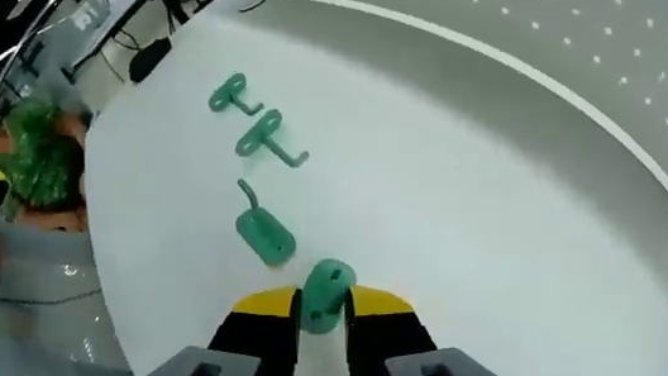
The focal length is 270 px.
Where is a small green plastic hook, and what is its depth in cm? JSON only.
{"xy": [259, 134], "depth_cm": 19.8}
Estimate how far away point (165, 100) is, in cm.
30.4
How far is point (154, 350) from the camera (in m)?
0.147
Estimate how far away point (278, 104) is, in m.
0.224
